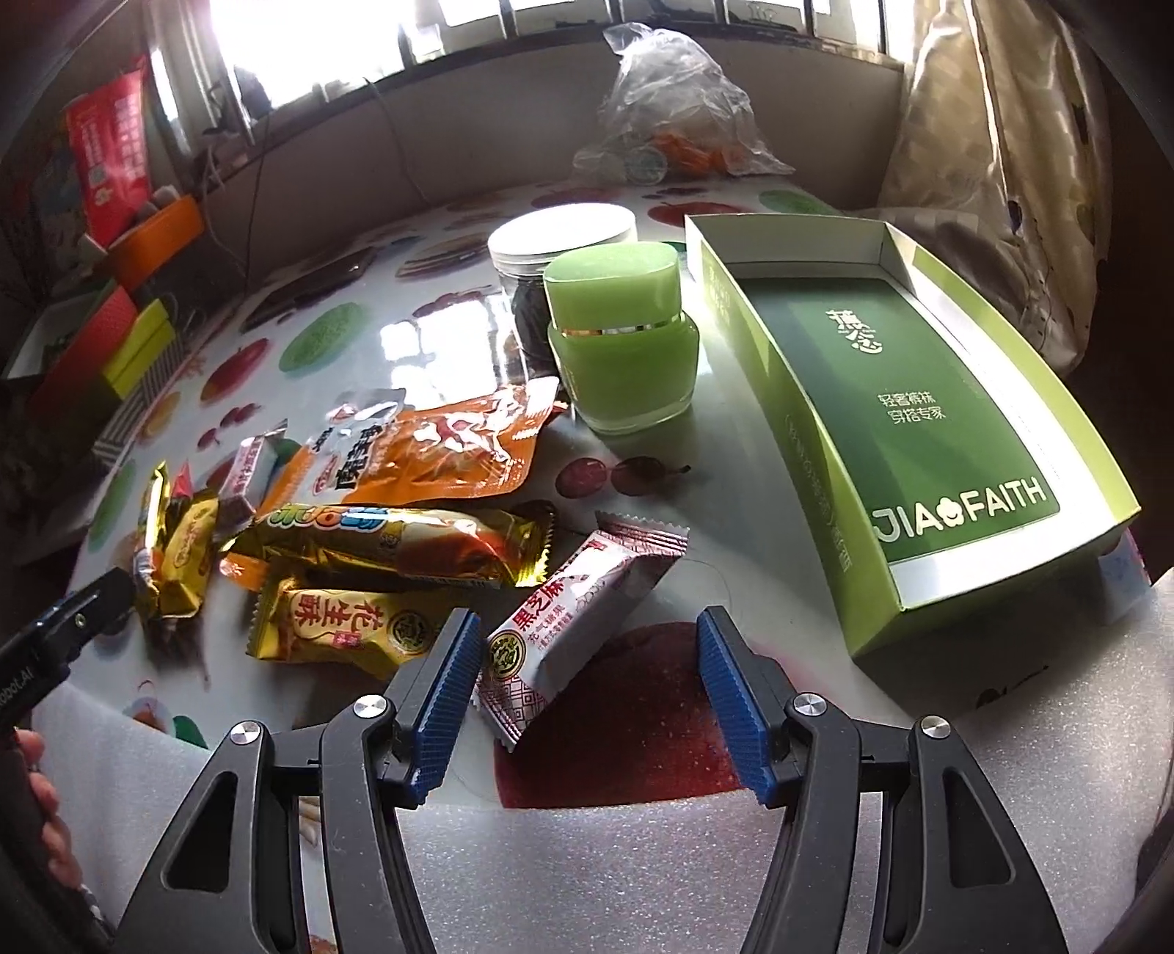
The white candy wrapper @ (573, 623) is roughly 0.023 m across.
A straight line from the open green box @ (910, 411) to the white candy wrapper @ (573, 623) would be 0.167 m long.
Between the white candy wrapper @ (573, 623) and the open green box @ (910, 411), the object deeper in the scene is the open green box.
